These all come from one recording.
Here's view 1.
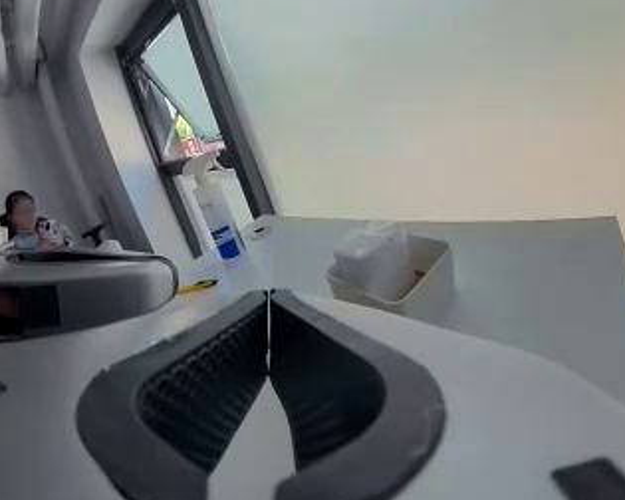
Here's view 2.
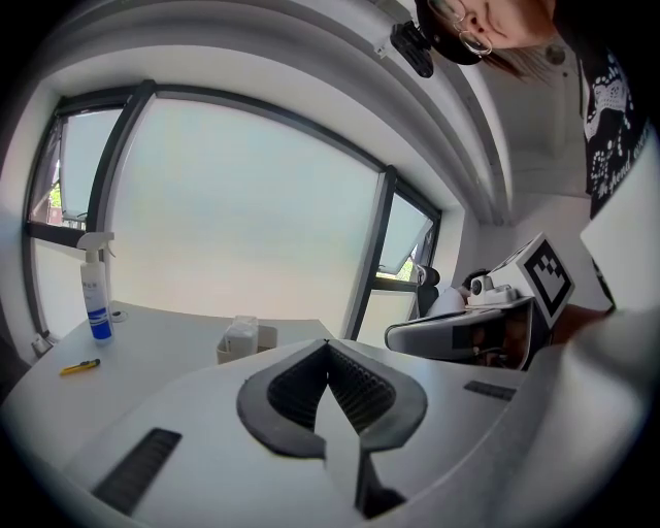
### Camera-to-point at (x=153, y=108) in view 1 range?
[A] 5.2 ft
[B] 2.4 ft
[A]

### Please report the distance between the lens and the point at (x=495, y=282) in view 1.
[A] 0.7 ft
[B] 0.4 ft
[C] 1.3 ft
[C]

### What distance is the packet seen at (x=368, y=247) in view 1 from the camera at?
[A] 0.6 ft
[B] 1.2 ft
[B]

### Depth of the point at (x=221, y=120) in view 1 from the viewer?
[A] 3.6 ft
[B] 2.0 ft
[A]

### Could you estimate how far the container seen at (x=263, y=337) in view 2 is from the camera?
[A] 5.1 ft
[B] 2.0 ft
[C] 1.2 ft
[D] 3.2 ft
[C]

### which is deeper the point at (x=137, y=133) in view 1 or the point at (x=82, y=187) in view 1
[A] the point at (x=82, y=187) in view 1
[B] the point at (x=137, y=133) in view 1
[A]

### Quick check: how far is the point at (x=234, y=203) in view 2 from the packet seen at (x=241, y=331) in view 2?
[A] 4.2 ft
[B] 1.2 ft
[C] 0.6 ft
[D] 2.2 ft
[D]

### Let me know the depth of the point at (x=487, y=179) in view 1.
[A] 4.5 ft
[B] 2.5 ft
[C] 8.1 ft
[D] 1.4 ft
[B]

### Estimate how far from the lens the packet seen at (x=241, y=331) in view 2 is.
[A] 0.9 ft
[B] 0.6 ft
[A]

